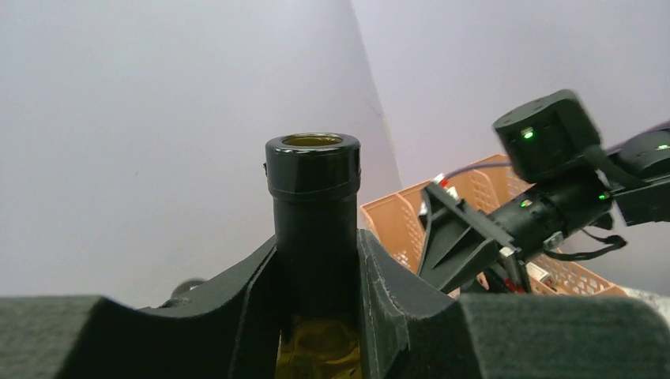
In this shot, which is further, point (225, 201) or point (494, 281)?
point (225, 201)

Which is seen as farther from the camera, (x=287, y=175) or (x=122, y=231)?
(x=122, y=231)

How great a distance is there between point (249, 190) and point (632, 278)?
2.641ft

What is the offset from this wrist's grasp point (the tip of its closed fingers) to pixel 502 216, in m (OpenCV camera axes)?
(0.158, 0.002, 0.163)

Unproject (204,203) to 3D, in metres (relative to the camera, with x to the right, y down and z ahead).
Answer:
(-0.267, 0.019, 0.681)

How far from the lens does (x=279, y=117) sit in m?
0.77

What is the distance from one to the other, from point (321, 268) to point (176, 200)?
0.62m

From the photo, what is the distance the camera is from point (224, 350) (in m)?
0.06

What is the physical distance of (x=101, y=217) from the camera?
57.8 centimetres

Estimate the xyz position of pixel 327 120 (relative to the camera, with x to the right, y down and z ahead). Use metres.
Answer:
(-0.027, -0.182, 0.852)

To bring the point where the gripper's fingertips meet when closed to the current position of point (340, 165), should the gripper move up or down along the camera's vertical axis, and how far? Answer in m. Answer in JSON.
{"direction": "up", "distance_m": 0.027}

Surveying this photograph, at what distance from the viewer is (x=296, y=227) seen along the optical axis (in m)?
0.10

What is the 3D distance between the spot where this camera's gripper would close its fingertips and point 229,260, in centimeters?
62.3

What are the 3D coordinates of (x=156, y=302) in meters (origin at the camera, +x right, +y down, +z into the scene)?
(-0.342, 0.205, 0.637)

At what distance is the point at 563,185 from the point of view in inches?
11.98

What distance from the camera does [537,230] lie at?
298 mm

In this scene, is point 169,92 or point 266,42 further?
point 266,42

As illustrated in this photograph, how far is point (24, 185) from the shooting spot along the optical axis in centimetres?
51.7

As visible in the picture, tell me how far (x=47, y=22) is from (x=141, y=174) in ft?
0.87

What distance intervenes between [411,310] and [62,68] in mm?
689

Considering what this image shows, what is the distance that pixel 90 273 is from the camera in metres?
0.57

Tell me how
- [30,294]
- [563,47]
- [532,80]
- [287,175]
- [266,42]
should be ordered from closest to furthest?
1. [287,175]
2. [30,294]
3. [563,47]
4. [532,80]
5. [266,42]

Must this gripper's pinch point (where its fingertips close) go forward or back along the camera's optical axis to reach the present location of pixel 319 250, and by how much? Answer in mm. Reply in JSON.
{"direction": "back", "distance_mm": 43}

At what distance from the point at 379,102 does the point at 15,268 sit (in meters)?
0.83

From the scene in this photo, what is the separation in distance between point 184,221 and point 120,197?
117mm

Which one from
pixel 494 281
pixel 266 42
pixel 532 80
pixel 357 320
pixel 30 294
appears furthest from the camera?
pixel 266 42

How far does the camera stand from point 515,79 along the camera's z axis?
67.2cm
